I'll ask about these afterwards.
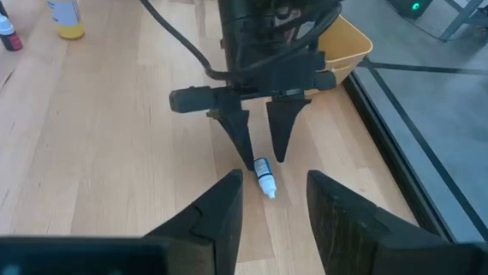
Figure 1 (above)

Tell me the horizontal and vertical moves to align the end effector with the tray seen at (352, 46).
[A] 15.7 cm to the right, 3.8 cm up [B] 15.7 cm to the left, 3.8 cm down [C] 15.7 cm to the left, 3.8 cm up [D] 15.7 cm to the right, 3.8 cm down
A
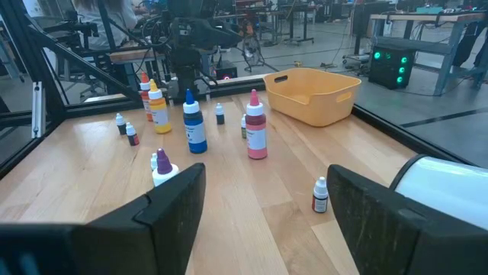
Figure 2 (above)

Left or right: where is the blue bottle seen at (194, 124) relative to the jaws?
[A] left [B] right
A
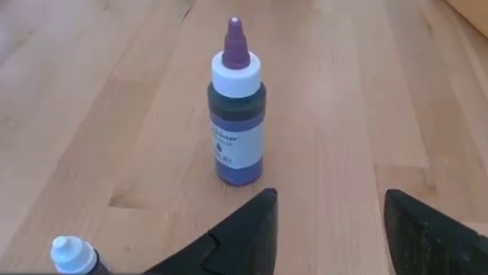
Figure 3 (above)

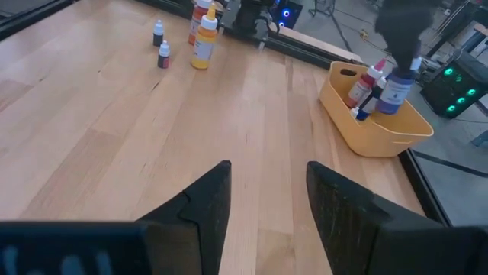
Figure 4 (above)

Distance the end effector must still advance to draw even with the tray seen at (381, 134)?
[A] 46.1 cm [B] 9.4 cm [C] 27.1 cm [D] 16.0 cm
C
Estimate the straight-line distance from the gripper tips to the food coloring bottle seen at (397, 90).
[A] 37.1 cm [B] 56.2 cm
A
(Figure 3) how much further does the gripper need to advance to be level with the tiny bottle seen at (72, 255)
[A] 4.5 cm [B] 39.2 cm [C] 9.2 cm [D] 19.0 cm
A
